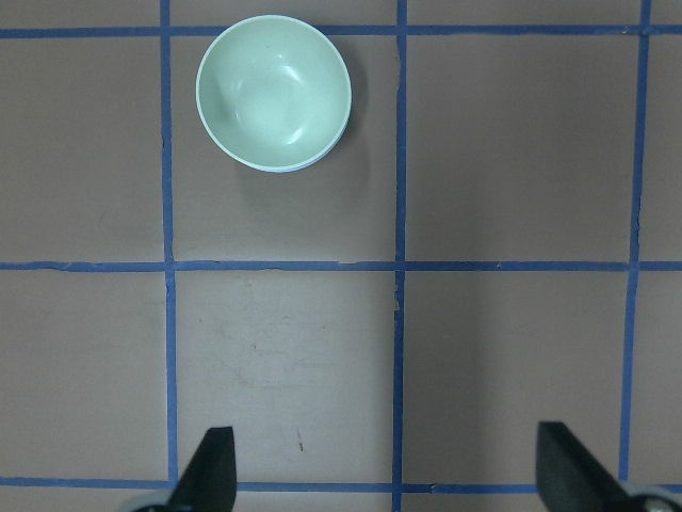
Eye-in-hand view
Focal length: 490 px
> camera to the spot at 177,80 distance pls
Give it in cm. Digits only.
50.7
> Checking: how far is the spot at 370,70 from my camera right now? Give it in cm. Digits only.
50.2
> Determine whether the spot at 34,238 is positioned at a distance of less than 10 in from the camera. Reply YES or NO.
NO
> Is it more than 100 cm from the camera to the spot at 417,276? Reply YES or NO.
NO
